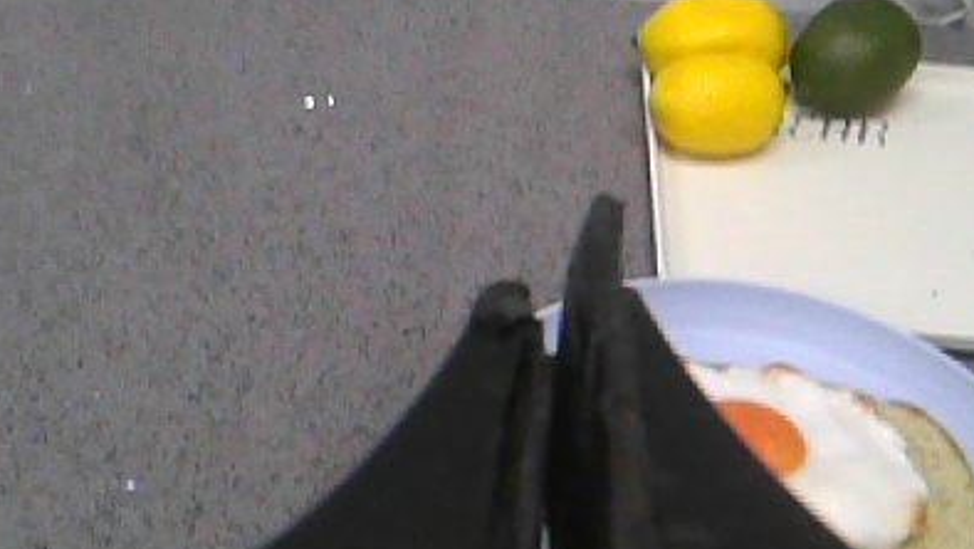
To pick up the lime near x=859, y=50, how wide is it across?
=> 7.8 centimetres
How far from the lime near x=859, y=50 is the egg-bearing slice near x=814, y=434?
=> 29.7 centimetres
Work out whether the egg-bearing slice or the lime near x=859, y=50 is the more distant one.
=> the lime
